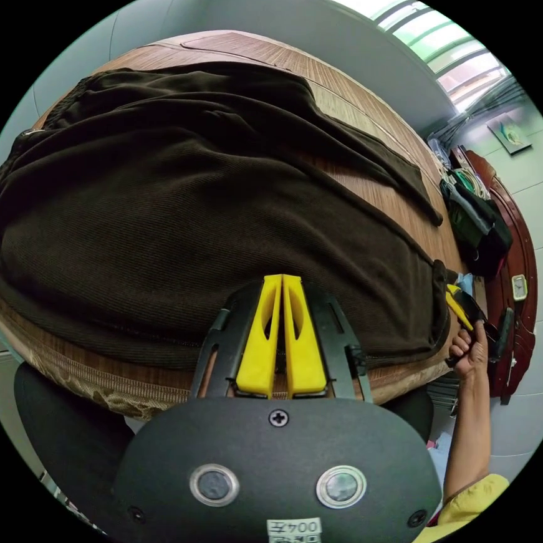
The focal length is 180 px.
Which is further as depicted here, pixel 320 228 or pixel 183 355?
pixel 320 228

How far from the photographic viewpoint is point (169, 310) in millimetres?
117

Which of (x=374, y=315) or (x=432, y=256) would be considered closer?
(x=374, y=315)

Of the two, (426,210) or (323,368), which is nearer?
(323,368)

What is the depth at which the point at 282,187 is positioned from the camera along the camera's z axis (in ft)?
0.578

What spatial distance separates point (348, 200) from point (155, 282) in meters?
0.243

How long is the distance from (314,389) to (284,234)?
0.138 meters

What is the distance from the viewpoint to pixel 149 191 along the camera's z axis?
4.79 inches

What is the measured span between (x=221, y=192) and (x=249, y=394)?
15.4cm

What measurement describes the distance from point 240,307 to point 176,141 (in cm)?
18.2

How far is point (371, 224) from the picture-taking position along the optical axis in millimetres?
227

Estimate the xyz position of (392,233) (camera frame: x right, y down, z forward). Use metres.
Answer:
(0.199, -0.065, 0.245)

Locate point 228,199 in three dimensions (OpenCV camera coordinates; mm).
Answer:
(-39, -66, 151)

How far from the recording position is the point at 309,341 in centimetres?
7.6

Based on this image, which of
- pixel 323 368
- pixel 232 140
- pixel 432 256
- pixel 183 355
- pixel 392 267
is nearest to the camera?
pixel 323 368

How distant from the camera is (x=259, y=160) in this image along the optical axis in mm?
165

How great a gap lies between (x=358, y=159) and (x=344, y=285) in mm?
219

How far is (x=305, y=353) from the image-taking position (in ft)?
0.232

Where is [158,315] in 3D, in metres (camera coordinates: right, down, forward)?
(-0.084, 0.031, 0.112)

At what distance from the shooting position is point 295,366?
66 millimetres

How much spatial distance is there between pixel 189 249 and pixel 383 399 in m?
0.314

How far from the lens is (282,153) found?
191mm

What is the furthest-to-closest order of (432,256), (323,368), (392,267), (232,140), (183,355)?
1. (432,256)
2. (392,267)
3. (232,140)
4. (183,355)
5. (323,368)
